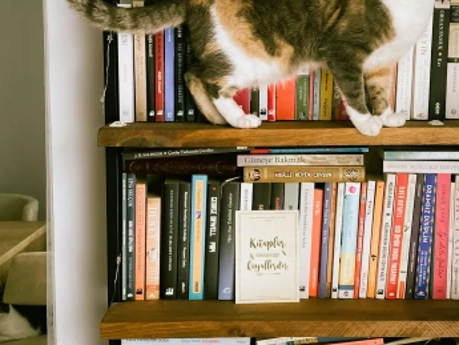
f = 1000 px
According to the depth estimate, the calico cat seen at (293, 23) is 1.70 m from the camera.
